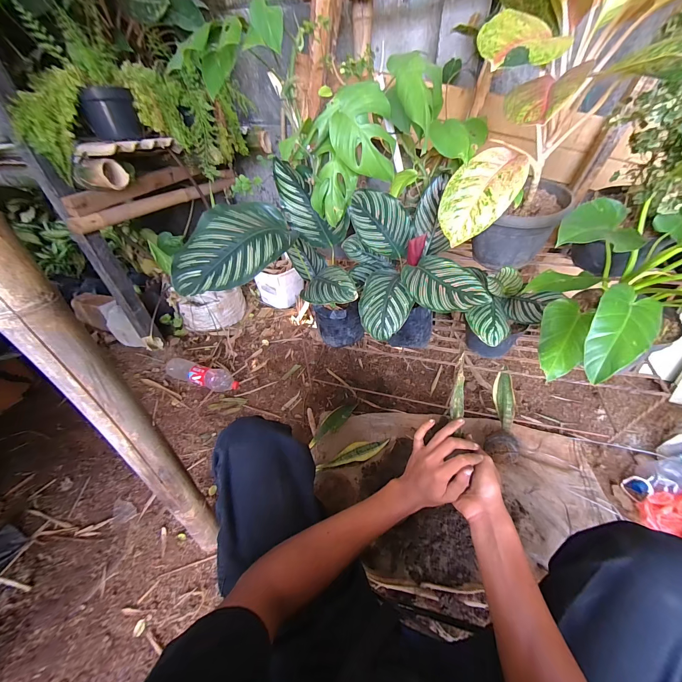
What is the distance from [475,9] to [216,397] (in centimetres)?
169.9

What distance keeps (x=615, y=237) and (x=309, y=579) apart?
0.71 meters

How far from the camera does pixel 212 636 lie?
29.0 centimetres

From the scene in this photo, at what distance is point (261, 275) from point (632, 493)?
1616 mm

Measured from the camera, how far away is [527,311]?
0.69 meters

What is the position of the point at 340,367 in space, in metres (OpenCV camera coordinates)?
(-0.003, 0.117, 1.270)

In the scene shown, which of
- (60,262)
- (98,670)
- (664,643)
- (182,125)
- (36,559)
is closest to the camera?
(664,643)

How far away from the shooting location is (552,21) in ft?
1.89

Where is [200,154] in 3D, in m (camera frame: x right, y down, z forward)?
(-0.528, -0.703, 1.097)

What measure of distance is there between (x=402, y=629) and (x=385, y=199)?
0.85m

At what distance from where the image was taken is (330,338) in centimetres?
91.3

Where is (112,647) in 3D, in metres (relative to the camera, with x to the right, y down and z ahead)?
(-0.500, 0.671, 0.638)

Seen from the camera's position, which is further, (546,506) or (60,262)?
(60,262)

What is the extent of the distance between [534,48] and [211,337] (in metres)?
1.44

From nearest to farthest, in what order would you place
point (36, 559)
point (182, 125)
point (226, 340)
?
point (36, 559) < point (182, 125) < point (226, 340)

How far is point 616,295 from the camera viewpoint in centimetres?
51.1

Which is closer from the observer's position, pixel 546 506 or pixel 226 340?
pixel 546 506

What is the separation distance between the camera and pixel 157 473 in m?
0.51

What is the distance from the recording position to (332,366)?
1278 millimetres

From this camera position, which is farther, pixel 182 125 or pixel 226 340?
pixel 226 340

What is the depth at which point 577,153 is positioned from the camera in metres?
1.05

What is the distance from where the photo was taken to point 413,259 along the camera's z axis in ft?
2.44

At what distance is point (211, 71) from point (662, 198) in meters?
0.95
